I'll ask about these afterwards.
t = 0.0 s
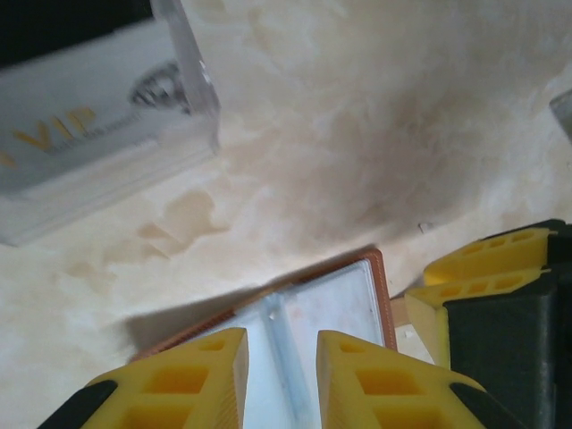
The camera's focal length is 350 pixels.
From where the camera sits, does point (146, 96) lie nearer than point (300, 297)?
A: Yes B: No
A: Yes
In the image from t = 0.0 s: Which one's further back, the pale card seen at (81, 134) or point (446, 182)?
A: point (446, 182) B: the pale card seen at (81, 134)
A: point (446, 182)
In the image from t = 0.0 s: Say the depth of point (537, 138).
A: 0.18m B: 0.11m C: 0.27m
C: 0.27m
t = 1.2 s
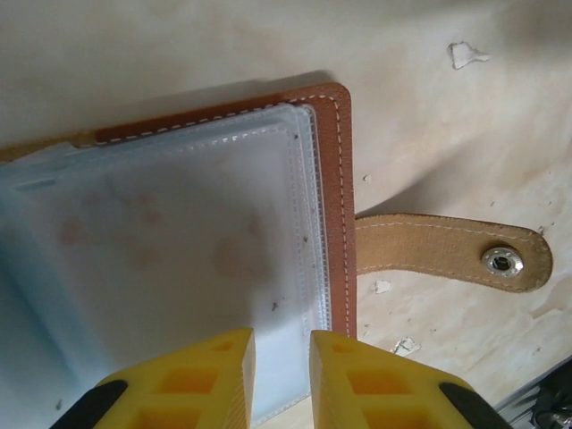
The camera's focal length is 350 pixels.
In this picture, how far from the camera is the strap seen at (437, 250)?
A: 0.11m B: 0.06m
A: 0.11m
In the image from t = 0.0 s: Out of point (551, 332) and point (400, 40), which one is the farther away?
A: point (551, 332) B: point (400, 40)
B: point (400, 40)
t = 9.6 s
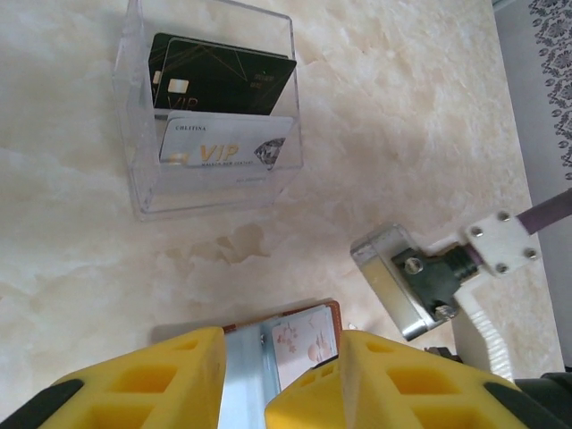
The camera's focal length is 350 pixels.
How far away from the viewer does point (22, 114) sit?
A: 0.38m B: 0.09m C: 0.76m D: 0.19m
D: 0.19m
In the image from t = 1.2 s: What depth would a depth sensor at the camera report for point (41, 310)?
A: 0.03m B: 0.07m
B: 0.07m
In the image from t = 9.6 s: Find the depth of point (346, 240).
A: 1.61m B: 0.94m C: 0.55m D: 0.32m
D: 0.32m
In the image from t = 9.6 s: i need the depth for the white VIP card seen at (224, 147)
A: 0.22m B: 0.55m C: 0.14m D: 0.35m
A: 0.22m
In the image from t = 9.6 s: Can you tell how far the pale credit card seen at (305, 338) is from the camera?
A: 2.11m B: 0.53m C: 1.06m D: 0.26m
D: 0.26m
